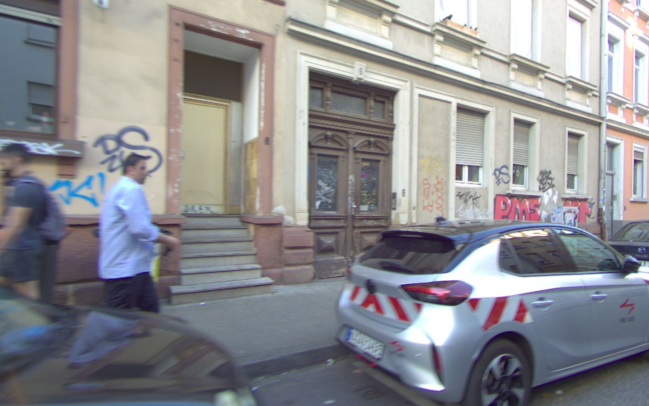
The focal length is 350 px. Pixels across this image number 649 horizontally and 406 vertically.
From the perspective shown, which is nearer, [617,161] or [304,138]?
[304,138]

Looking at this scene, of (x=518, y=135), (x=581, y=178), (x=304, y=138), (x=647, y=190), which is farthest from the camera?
(x=647, y=190)

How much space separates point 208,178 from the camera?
6.39m

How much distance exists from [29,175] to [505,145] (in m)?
9.40

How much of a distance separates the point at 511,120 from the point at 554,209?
2631mm

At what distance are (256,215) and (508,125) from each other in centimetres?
706

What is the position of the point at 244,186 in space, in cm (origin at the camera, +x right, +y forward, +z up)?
(-149, 666, 29)

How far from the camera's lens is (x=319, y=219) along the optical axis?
6565mm

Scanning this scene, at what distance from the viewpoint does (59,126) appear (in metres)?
4.44

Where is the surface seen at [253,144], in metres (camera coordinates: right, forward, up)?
(-1.16, 5.83, 0.92)

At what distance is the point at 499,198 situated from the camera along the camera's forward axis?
8.91 metres

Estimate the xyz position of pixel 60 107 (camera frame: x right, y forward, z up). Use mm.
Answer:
(-3288, 4507, 1143)

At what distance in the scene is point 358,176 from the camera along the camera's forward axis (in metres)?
7.21

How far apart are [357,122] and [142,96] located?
3.72 m

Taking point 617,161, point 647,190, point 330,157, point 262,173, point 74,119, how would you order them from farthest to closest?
1. point 647,190
2. point 617,161
3. point 330,157
4. point 262,173
5. point 74,119

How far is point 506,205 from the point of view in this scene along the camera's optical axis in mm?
9085

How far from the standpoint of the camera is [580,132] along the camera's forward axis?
1100 cm

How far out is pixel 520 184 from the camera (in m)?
9.73

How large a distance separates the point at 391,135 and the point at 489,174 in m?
3.16

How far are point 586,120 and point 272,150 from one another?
1087 cm

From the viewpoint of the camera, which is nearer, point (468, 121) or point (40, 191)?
point (40, 191)

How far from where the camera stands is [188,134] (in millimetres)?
6238

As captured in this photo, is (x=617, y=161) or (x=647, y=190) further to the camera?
(x=647, y=190)
